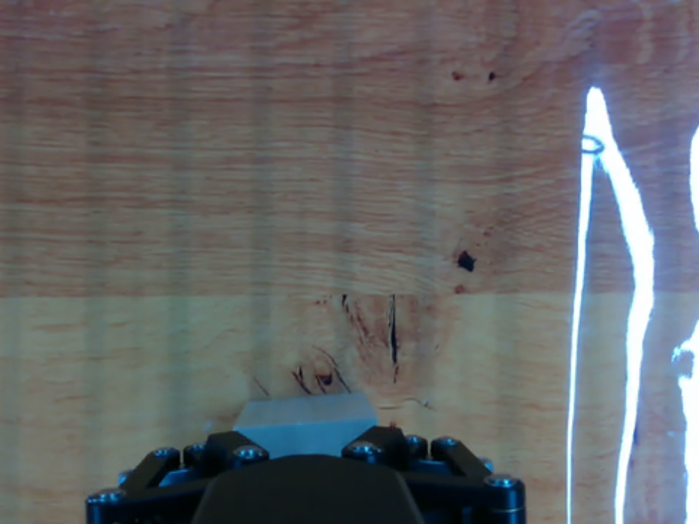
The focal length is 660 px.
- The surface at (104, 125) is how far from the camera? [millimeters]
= 318
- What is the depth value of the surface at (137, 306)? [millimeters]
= 317
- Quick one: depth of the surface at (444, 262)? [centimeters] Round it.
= 33
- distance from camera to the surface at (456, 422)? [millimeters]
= 326
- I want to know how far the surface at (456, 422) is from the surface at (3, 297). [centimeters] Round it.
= 23
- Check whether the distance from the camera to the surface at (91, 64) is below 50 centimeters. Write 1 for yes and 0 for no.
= 1
